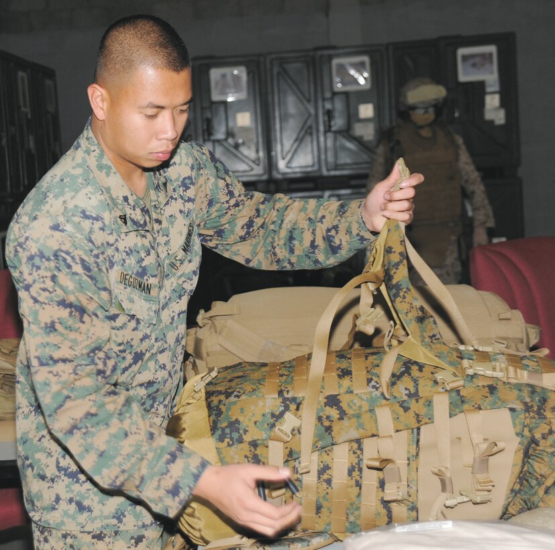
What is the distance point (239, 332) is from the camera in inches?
75.1

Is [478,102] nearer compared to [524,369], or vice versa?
[524,369]

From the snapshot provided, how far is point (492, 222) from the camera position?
15.2 ft

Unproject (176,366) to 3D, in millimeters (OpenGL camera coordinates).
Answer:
(-193, -175, -1386)

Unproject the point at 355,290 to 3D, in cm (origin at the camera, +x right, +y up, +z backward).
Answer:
(21, -4, -193)

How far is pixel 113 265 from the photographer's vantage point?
3.76 ft

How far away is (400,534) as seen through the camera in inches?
42.3

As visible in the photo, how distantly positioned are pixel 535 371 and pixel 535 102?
23.0ft

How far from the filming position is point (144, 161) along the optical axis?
1.19 m

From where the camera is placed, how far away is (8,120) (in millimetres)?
5781

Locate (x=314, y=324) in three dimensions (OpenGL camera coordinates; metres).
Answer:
(0.10, -0.13, -1.95)

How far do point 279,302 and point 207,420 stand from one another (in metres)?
0.68

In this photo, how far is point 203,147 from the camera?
1529mm

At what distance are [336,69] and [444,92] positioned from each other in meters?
2.22

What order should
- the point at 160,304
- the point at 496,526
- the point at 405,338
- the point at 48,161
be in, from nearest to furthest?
the point at 496,526, the point at 160,304, the point at 405,338, the point at 48,161

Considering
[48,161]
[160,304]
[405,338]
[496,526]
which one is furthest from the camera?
[48,161]

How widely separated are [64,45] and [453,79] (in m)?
4.30

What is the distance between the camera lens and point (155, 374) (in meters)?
1.29

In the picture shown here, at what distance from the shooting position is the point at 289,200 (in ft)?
5.27

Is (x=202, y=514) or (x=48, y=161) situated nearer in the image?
(x=202, y=514)

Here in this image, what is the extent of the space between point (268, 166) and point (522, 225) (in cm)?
252

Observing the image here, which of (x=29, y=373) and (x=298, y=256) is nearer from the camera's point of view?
(x=29, y=373)

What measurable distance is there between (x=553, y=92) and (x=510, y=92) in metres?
1.18
